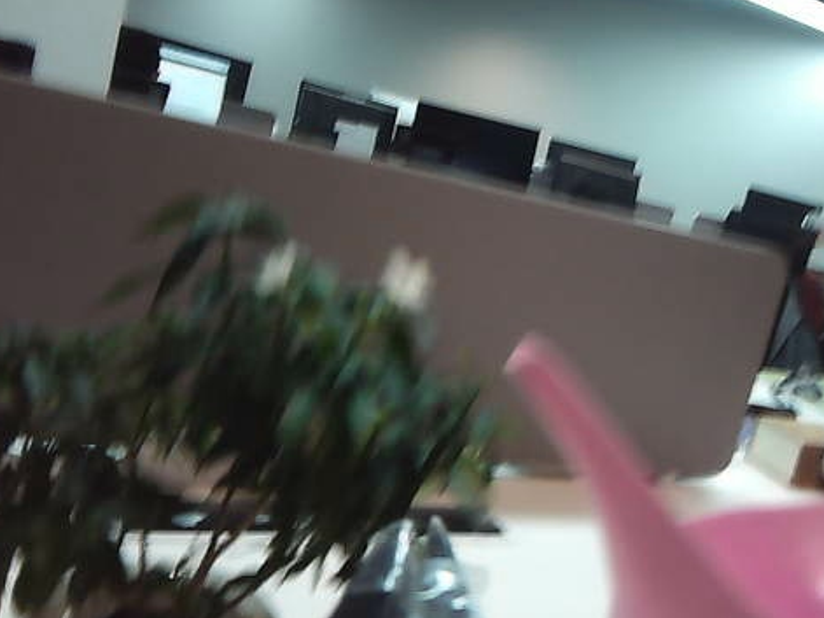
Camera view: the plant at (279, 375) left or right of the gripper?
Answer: left
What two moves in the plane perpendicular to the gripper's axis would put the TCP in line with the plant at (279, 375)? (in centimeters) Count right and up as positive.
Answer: [-6.3, -8.9]
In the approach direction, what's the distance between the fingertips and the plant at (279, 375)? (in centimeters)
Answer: 14.3
